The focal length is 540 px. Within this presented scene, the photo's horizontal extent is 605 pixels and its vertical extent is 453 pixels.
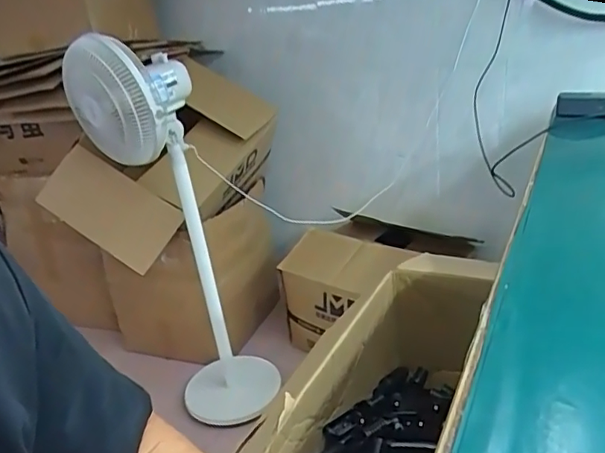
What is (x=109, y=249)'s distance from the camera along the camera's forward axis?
1.55 meters

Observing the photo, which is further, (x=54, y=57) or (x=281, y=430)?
(x=54, y=57)

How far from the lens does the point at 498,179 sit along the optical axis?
1.41 metres

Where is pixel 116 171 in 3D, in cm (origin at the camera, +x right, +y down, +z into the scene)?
(-52.8, -15.5, 152.3)

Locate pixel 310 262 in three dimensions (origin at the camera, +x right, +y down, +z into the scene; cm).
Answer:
(2.7, 12.2, 181.9)

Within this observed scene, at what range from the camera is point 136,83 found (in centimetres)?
111.5

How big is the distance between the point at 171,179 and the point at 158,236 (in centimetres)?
20.5

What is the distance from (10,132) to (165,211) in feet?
2.80

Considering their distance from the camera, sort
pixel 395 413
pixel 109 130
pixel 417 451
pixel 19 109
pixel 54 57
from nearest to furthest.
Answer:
pixel 417 451, pixel 395 413, pixel 109 130, pixel 54 57, pixel 19 109

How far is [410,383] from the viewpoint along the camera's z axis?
1.02m

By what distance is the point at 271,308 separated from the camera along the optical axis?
6.546 ft

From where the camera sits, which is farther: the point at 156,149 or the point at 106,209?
the point at 106,209

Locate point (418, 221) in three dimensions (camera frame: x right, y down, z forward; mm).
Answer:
(370, -15, 1714)

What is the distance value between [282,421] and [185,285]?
107.0 centimetres

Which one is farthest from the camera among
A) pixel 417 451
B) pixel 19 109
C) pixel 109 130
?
pixel 19 109

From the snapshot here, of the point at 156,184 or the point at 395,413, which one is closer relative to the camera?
the point at 395,413

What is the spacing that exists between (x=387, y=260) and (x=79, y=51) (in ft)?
3.33

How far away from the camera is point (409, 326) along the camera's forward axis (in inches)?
40.86

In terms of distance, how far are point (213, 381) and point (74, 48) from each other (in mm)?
1026

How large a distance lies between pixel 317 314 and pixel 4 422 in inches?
57.93

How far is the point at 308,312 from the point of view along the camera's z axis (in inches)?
67.47

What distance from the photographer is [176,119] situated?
1.32 meters

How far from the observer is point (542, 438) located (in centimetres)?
42.4
